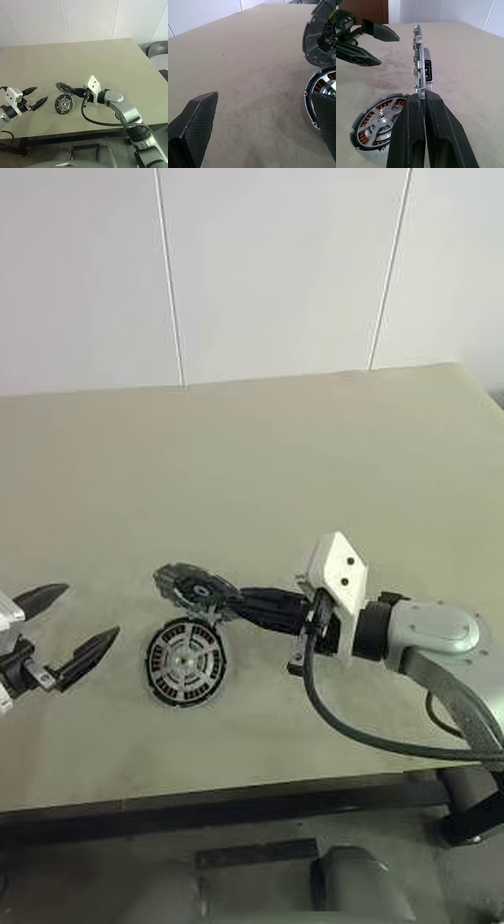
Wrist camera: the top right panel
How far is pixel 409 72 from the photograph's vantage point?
1.017ft

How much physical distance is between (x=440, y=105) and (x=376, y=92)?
19.5cm

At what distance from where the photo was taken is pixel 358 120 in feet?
0.511

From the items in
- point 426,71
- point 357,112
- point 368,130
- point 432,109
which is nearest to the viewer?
point 432,109

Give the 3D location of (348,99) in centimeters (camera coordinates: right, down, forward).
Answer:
(-12.2, 2.7, 22.7)

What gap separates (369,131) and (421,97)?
0.095 metres

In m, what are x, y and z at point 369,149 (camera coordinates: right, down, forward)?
(-0.050, 0.065, 0.132)

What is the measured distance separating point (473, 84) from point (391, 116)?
205 mm

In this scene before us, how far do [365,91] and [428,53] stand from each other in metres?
0.172

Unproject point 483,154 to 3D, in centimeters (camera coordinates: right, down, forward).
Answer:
(8.0, 8.9, 17.9)

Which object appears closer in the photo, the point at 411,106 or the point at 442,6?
the point at 411,106

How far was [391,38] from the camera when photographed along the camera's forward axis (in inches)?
9.33

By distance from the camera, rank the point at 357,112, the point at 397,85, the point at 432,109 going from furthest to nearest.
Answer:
the point at 397,85, the point at 357,112, the point at 432,109

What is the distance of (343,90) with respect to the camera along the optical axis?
0.244 meters

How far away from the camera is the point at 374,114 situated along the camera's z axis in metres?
0.161

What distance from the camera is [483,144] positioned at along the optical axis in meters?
0.189

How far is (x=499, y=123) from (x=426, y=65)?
0.179 metres

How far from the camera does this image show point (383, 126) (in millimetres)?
148

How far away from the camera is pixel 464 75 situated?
0.325 metres

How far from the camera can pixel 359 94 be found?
0.786ft

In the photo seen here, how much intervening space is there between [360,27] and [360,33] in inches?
0.51

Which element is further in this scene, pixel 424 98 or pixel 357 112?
pixel 357 112

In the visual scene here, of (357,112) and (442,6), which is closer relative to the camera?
(357,112)
